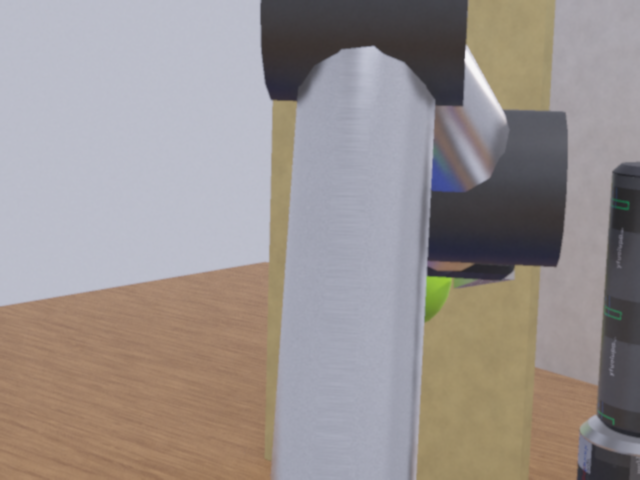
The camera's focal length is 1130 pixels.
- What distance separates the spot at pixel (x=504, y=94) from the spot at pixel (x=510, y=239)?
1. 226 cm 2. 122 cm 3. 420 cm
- 1
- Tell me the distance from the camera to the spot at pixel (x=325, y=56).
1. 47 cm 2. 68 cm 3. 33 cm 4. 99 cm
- 1
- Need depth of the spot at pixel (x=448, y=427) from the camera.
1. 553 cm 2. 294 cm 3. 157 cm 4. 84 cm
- 2
